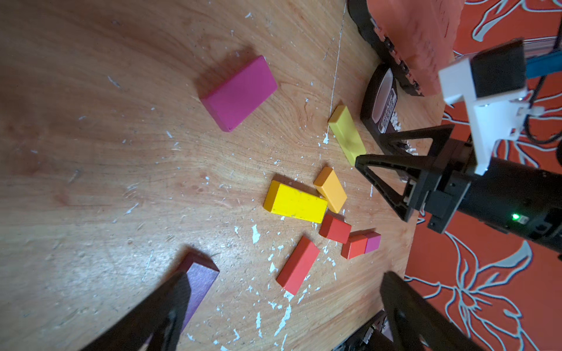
What about the purple block seen at 202,281, within 5 cm of the jaw tips? Yes or no?
=> No.
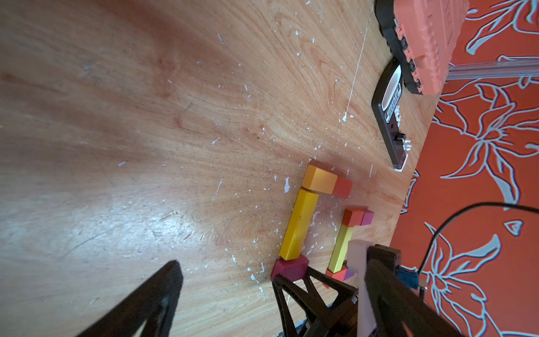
What about the red block seen at 343,188, within 20 cm of the jaw tips? Yes or no?
=> No.
